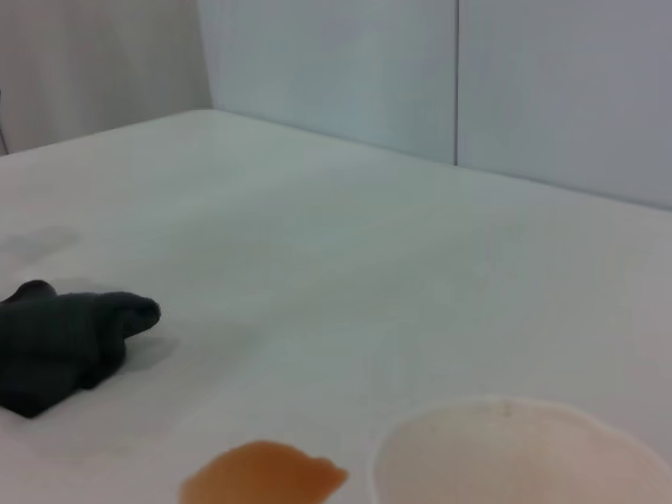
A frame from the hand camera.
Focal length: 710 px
The distance from the camera to the spot at (369, 283) is 424 millimetres.
The camera is separated from the spot at (515, 439) by 289 millimetres.
Ranking the spot at (652, 501) and the spot at (414, 0) by depth, the farther comes out as the spot at (414, 0).
The nearer to the camera, of the spot at (210, 170) and the spot at (600, 12), is the spot at (600, 12).
Looking through the camera, the spot at (614, 13) is about 469 millimetres away.
